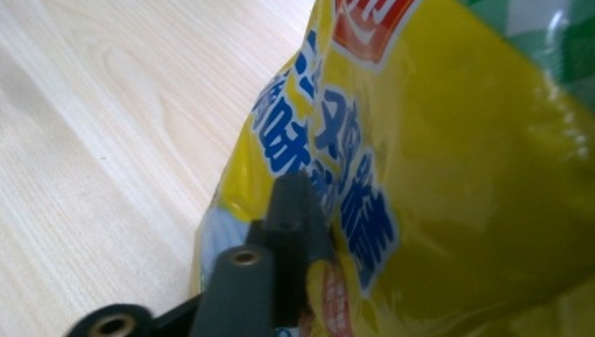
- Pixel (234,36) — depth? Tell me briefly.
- The camera is separated from pixel (234,36) by 15.3 inches.
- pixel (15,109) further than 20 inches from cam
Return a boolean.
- False
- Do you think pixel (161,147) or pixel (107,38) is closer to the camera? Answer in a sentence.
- Between pixel (161,147) and pixel (107,38), the one closer to the camera is pixel (161,147).
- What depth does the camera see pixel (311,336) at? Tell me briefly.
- The range from the camera to pixel (311,336) is 3.3 inches.
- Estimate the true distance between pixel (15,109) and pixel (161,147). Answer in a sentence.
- The segment joining pixel (15,109) and pixel (161,147) has a length of 3.6 inches.
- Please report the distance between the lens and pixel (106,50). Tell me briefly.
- Pixel (106,50) has a depth from the camera of 11.9 inches.
